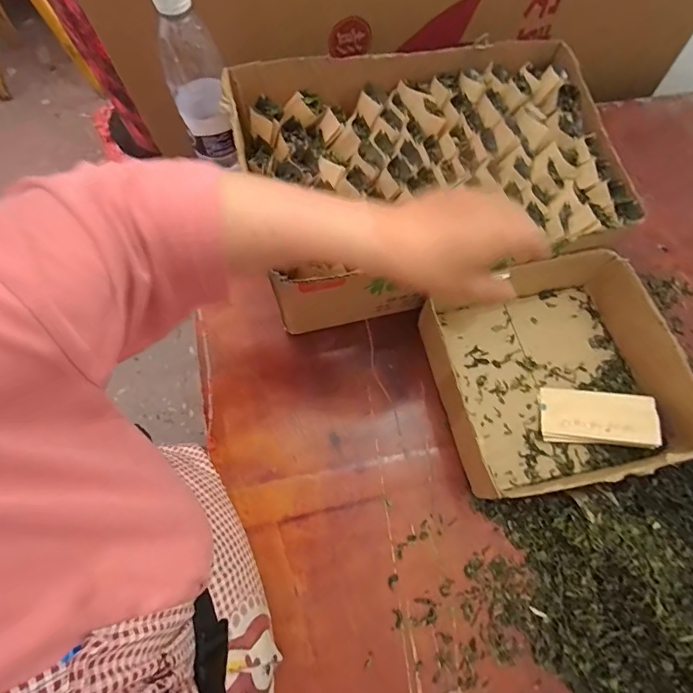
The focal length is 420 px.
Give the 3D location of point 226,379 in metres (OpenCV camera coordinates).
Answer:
(-0.137, 0.038, 0.486)

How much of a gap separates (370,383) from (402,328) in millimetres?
77

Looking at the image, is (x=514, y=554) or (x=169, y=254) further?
(x=514, y=554)

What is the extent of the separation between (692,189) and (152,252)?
71.2 centimetres

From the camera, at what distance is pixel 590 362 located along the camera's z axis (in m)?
0.49

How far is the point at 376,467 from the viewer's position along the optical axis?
0.45 metres

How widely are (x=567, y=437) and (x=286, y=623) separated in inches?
13.40

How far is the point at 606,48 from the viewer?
89.7cm

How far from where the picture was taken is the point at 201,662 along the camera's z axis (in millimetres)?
293

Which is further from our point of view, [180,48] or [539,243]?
[180,48]

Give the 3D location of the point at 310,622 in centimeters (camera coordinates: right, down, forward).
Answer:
(-3.5, 26.6, 40.8)

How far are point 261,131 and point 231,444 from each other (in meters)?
0.34

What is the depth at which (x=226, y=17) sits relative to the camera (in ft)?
2.59

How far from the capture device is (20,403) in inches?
8.03

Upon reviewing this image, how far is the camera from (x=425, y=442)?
457 mm

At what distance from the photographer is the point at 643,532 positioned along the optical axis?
40.0cm

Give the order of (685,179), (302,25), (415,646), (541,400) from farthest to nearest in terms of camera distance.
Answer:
(302,25) > (685,179) > (541,400) > (415,646)

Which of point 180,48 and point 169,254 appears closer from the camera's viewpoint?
point 169,254

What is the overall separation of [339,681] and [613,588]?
0.27 m

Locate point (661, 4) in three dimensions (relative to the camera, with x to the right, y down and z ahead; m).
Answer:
(0.609, -0.660, 0.819)

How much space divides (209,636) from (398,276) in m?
0.29

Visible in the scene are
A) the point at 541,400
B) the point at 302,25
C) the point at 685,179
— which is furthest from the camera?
the point at 302,25

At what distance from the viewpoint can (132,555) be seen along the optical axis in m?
0.24
